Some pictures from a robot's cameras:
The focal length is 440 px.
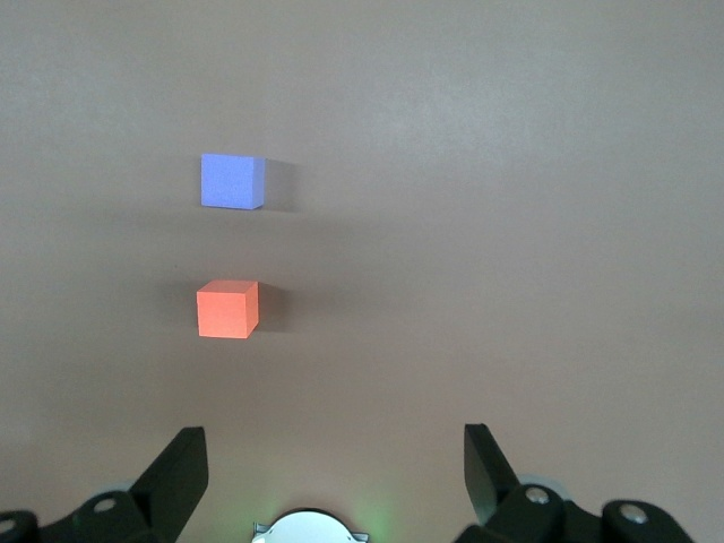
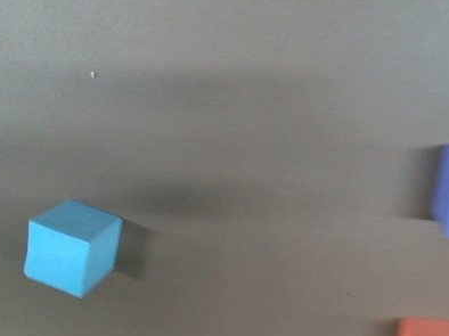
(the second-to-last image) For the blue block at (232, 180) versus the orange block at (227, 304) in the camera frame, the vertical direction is up.
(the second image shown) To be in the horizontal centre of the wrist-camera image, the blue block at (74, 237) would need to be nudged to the right.
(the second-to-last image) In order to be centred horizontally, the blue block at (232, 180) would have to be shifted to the right.
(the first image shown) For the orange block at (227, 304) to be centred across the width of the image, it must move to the right.
